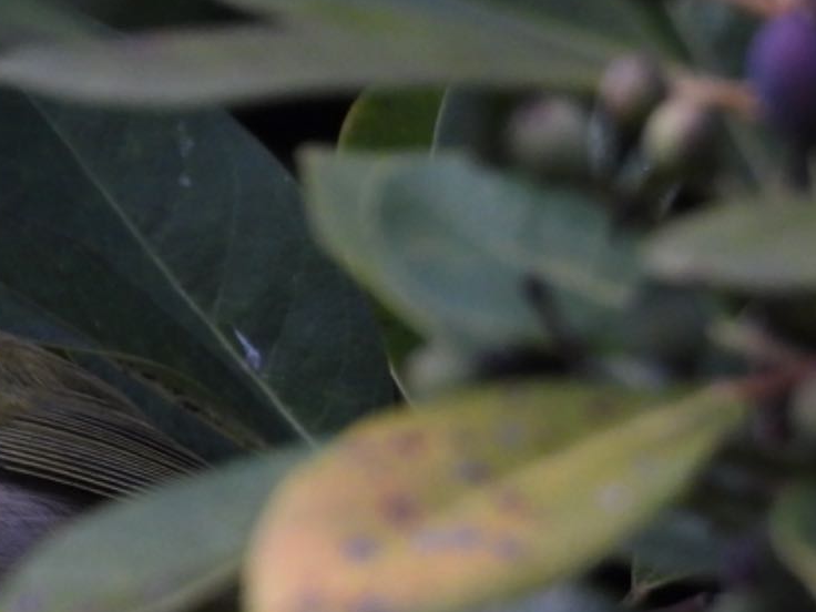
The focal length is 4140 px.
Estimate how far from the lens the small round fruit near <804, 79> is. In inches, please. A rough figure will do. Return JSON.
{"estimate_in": 13}
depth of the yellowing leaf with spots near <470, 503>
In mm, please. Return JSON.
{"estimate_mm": 317}
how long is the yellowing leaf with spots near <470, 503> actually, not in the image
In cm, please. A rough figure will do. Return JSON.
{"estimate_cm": 4}
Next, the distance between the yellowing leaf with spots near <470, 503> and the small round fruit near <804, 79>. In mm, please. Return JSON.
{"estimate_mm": 46}
